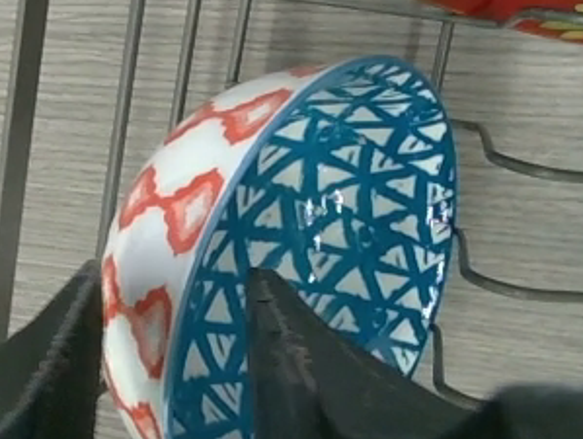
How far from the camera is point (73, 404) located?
10.0 cm

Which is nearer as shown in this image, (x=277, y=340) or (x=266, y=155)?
(x=277, y=340)

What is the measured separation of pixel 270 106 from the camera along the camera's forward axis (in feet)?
0.48

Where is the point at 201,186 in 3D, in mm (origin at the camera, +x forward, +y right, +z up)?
(141, -17, 6)

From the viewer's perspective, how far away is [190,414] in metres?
0.18

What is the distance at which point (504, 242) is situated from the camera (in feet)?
0.83

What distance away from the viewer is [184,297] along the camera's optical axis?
0.14m

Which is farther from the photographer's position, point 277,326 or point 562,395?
point 277,326

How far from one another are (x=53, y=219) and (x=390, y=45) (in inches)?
5.43

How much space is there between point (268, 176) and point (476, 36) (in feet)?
0.28

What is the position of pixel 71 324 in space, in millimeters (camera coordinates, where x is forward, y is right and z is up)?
(111, -33, -16)

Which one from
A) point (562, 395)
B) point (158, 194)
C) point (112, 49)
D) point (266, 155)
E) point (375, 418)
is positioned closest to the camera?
point (562, 395)

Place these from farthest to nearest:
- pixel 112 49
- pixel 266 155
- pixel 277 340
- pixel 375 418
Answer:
pixel 112 49 → pixel 266 155 → pixel 277 340 → pixel 375 418

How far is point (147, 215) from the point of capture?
0.484ft

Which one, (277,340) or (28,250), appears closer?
(277,340)

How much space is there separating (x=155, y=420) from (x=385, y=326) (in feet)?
0.33

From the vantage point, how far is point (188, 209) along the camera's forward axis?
5.52 inches

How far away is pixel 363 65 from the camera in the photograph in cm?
16.6

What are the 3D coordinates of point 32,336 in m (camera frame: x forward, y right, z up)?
(0.105, -0.037, -0.017)

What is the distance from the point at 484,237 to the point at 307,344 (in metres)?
0.16

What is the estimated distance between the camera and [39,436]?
77 millimetres

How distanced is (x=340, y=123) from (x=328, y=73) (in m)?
0.05

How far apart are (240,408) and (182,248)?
67mm
